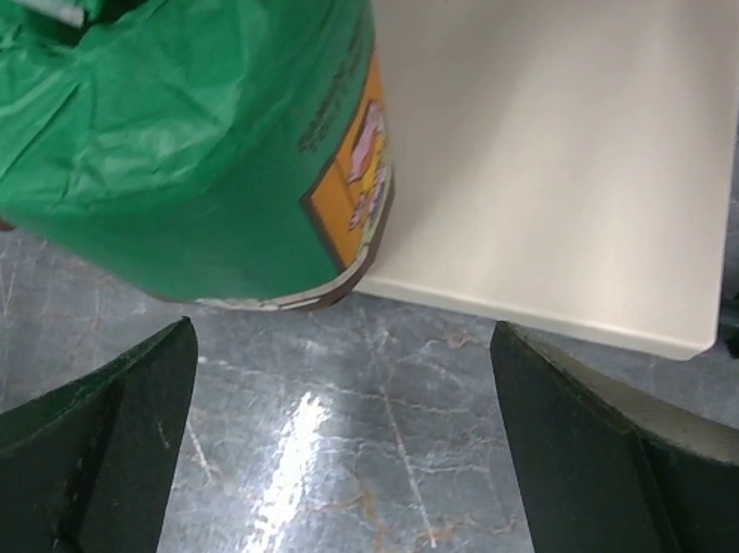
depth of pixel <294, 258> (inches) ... 6
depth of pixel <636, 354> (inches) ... 9
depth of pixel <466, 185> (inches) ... 9
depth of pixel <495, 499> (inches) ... 9
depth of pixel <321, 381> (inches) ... 9
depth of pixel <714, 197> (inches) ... 8
